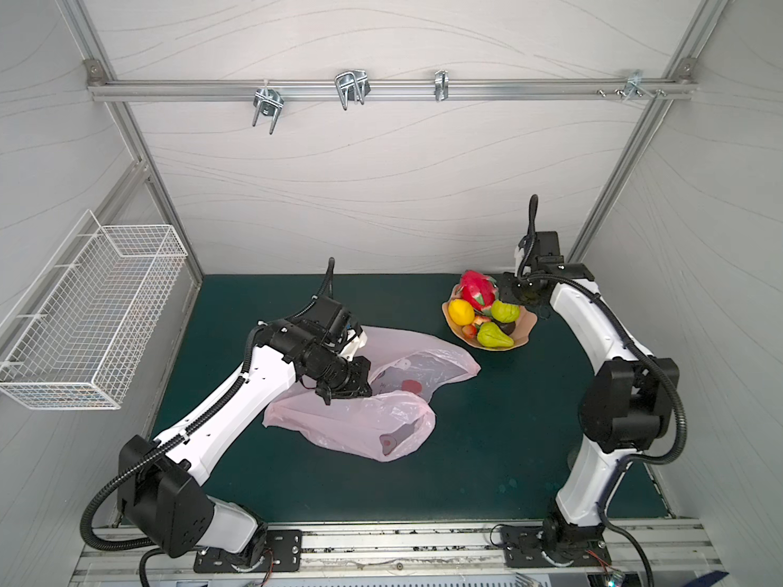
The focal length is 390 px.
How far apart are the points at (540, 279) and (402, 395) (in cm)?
32.7
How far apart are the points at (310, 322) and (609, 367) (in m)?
0.427
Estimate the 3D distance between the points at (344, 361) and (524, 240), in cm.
42.3
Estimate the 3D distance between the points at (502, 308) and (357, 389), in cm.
46.0
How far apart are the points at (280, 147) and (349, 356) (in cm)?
57.5
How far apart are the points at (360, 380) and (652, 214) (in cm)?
81.3
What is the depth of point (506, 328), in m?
1.041
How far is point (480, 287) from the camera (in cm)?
106.3
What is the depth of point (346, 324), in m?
0.646
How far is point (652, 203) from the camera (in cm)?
92.0
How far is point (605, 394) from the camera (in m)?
0.514
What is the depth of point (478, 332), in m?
1.029
